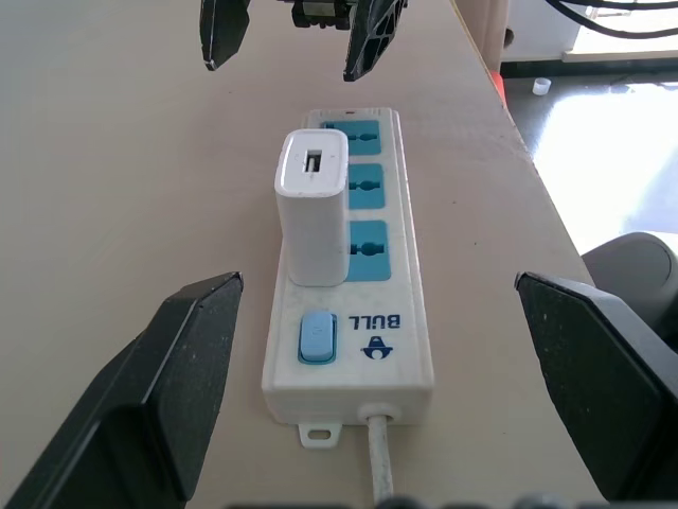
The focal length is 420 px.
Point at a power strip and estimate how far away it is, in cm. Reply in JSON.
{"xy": [350, 349], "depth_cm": 14.1}
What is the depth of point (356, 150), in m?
0.213
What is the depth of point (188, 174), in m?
0.262
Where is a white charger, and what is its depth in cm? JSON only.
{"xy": [313, 217], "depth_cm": 13.2}
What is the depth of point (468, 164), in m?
0.255
